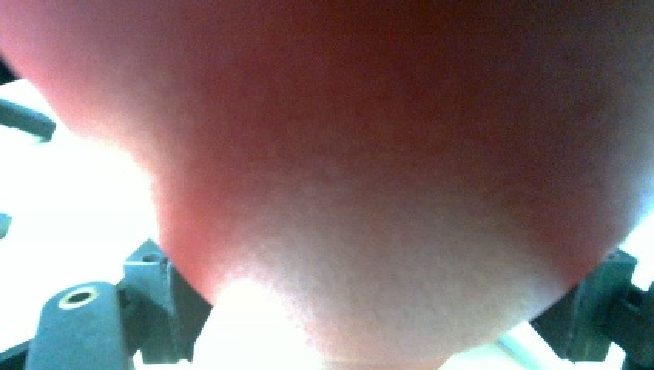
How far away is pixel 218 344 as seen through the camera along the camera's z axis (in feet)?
0.514

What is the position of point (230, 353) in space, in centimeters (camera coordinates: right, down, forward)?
(-4.4, 7.8, 15.4)

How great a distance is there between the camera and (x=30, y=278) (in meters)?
0.186

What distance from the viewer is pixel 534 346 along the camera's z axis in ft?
0.483

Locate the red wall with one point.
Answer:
(370,154)

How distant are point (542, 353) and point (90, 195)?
0.276 metres

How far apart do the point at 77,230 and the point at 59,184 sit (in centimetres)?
5.2

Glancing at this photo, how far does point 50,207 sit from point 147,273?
0.709 feet

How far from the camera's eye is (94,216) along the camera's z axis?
214mm

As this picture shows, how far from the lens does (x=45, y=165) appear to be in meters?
0.248

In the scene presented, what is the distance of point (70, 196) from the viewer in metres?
0.226

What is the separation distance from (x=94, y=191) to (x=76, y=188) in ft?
0.051

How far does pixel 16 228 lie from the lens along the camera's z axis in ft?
0.686

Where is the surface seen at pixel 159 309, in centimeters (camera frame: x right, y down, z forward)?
(-3.4, 2.5, 6.7)

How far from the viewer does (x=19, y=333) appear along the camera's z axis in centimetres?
16.5
